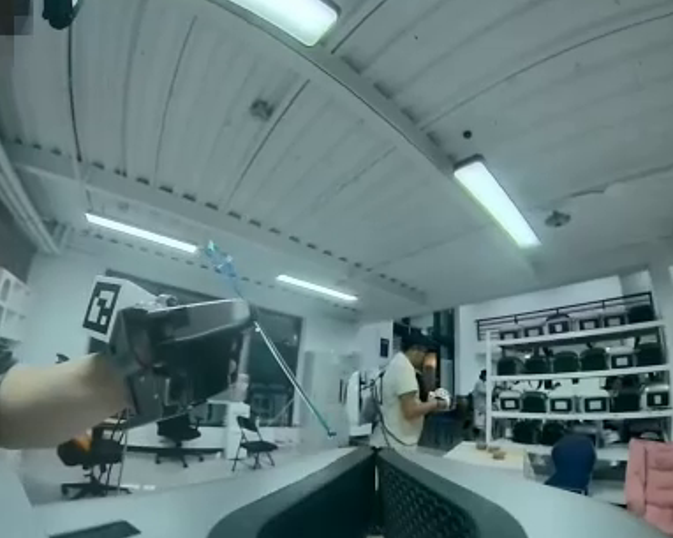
Query: the depth at pixel [282, 284] in m? Digits only.
Result: 4.86
Query: Need to know if pixel [576, 341] is further from the camera than pixel [265, 397]. Reply YES or NO.
Result: NO.
Query: Compared with pixel [407, 304], is pixel [339, 228] farther from the camera? Reply YES or NO.
Result: NO.
Query: Camera-to-pixel [606, 219] range in m? Digits only.
Result: 1.87
